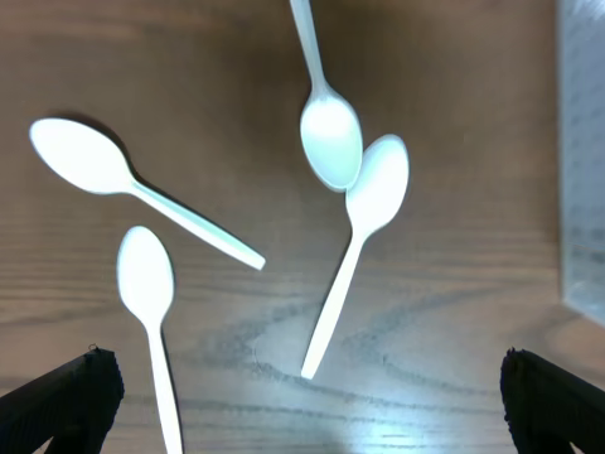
To be level with the white spoon seen at x=144, y=262, the gripper must still advance 16.5 centimetres.
The lateral move that lines the hand up with the white spoon seen at x=144, y=262 is 10.8 centimetres to the left.
